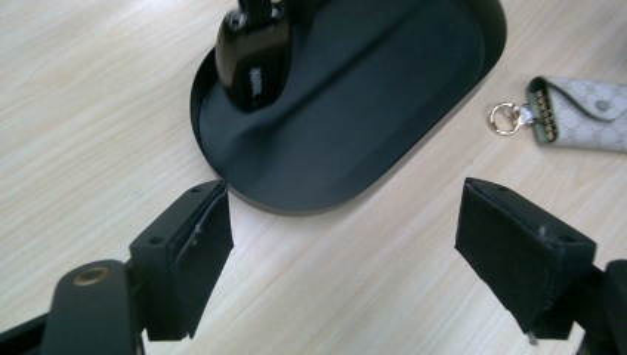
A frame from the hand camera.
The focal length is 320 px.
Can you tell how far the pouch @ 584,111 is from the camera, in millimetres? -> 271 millimetres
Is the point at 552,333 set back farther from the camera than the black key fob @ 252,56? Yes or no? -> No
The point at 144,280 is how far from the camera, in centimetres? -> 6.5 centimetres
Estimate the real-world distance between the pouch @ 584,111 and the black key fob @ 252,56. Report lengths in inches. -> 11.1 inches
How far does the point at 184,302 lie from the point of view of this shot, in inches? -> 2.7 inches
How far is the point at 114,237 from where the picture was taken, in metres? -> 0.215 metres
